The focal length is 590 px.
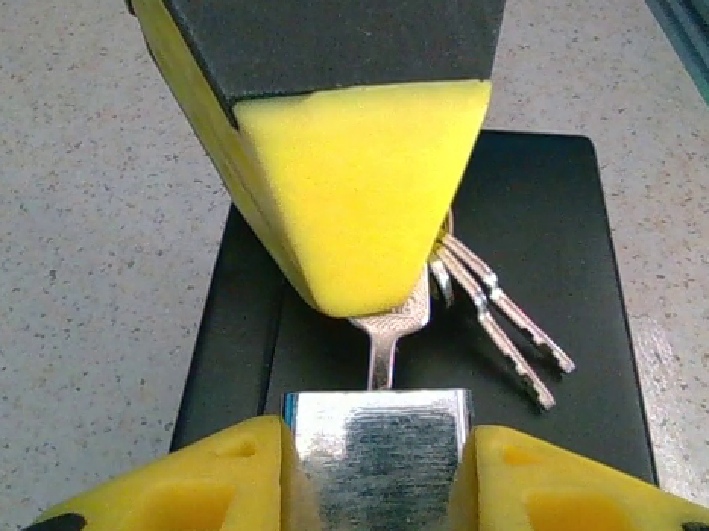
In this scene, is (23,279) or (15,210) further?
(15,210)

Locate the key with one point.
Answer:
(387, 342)

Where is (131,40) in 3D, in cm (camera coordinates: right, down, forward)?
(-17.2, -17.4, 45.1)

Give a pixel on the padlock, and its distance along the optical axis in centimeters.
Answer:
[377, 465], 8.5 centimeters

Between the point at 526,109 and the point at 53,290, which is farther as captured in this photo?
the point at 526,109

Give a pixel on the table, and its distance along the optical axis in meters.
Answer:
(37, 182), 0.379 meters

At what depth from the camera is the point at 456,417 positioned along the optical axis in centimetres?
8.7

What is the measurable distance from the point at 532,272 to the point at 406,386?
37 mm

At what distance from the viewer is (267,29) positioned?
73mm

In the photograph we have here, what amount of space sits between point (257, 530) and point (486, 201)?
0.087 meters

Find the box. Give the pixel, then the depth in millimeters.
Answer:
(554,226), 126 millimeters

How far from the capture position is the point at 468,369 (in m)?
0.109

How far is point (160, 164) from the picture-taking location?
381 millimetres

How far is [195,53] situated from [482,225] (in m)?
0.072

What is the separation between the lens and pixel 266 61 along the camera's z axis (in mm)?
73

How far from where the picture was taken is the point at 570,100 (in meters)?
0.393

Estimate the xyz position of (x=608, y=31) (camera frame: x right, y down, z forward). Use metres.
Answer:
(0.191, -0.177, 0.431)

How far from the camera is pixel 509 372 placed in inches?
4.27

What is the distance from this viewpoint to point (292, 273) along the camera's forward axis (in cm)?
9.5

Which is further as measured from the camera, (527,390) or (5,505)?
(5,505)

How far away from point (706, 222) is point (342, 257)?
0.324 meters
